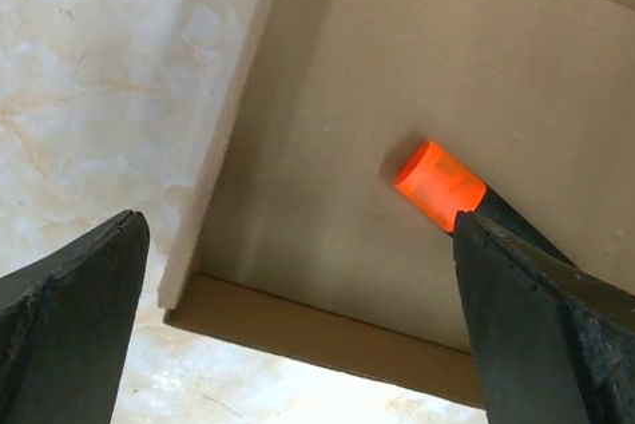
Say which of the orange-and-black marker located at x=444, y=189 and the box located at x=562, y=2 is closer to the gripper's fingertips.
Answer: orange-and-black marker
